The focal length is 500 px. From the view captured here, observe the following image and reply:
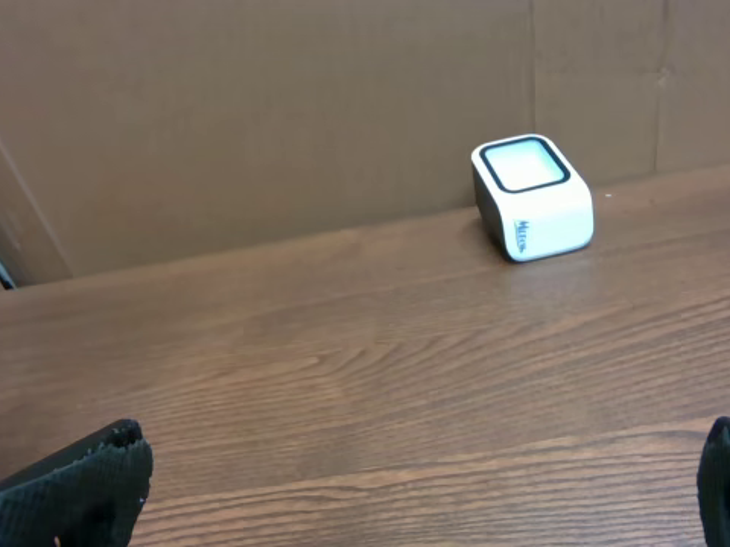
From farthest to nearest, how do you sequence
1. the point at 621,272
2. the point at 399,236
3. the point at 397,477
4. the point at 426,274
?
the point at 399,236
the point at 426,274
the point at 621,272
the point at 397,477

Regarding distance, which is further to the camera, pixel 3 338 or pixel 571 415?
pixel 3 338

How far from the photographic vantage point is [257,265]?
23.25 inches

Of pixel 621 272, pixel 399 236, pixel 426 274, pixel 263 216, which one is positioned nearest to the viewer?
pixel 621 272

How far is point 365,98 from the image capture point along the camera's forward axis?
57.3cm

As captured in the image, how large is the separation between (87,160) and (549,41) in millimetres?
575

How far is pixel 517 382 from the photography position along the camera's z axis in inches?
13.33

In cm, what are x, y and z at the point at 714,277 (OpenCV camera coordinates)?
(28.9, 0.3, 39.1)

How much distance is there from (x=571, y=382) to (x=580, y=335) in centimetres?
5.3

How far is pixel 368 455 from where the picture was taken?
0.311 metres

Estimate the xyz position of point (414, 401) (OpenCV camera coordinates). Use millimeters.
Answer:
(35, 89, 342)

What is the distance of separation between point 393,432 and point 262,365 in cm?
14.2

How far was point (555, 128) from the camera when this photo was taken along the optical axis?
22.58 inches

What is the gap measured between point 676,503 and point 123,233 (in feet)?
2.246

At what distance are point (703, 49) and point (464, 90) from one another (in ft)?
0.870

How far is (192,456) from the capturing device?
34.2 cm

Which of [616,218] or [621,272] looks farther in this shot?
[616,218]

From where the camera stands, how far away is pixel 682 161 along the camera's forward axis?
0.584 meters

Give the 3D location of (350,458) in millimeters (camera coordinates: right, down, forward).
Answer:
(-9, 117, 312)

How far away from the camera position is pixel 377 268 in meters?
0.523

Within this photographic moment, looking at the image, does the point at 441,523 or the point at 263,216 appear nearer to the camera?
the point at 441,523

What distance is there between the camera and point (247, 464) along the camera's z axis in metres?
0.326

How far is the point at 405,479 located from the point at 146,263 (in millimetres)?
549
